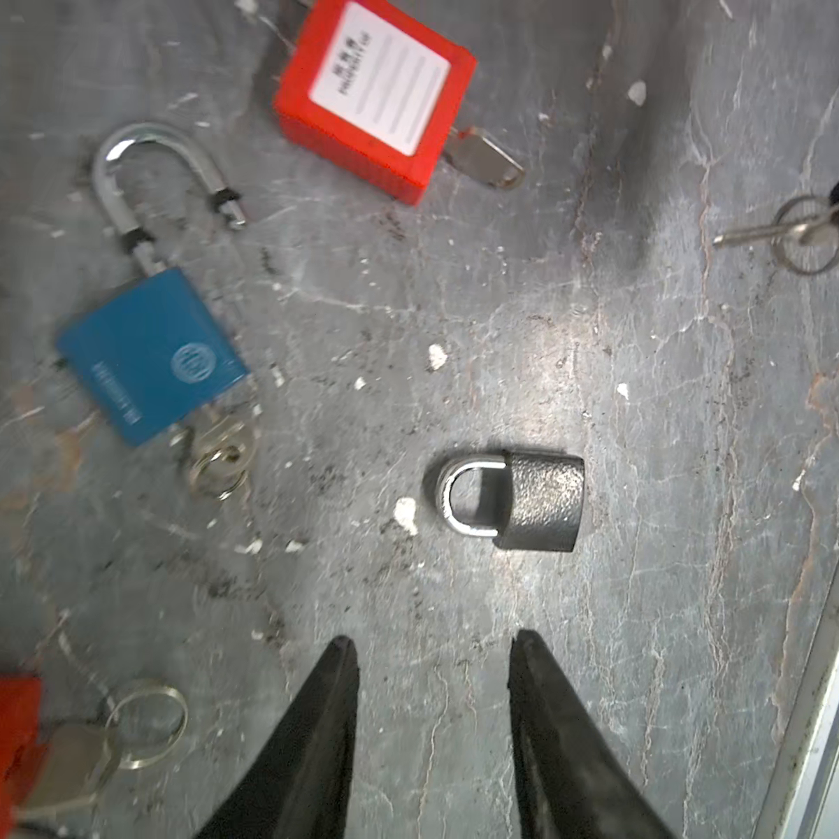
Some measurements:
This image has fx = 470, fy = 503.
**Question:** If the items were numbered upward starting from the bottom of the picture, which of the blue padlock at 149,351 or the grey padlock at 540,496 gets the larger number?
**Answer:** The blue padlock

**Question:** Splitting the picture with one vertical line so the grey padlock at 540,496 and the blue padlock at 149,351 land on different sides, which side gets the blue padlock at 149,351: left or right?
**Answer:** Left

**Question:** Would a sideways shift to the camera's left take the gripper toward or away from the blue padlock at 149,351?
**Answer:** Toward

